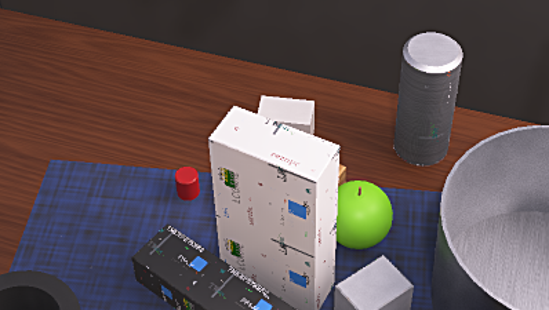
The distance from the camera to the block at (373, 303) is 80 centimeters.
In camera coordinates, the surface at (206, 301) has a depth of 83 centimeters.
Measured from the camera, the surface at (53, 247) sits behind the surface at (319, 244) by 12 centimeters.
